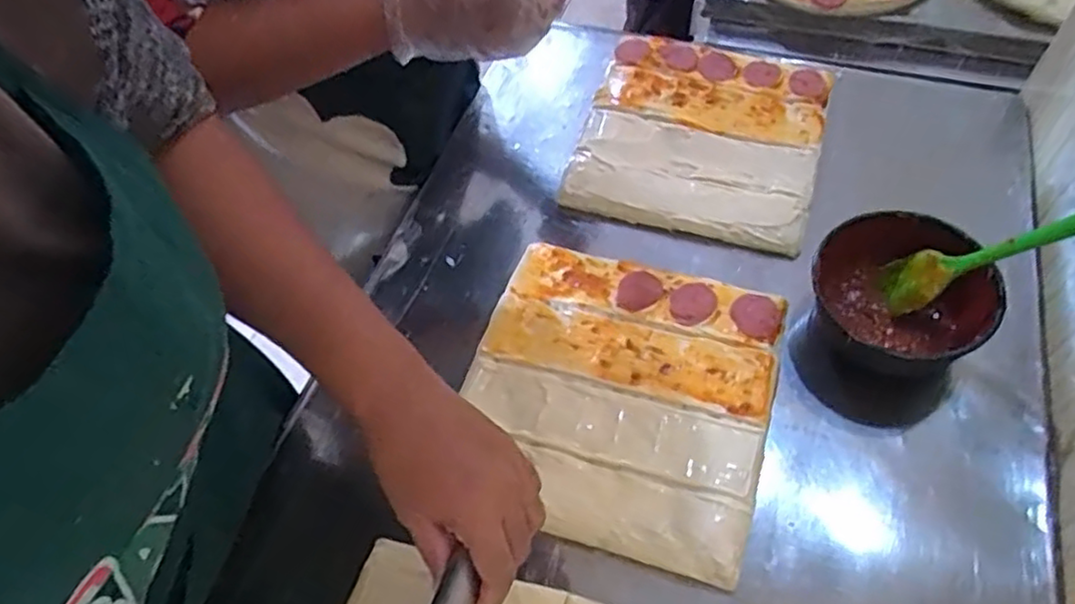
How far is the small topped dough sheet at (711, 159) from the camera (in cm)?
70.8
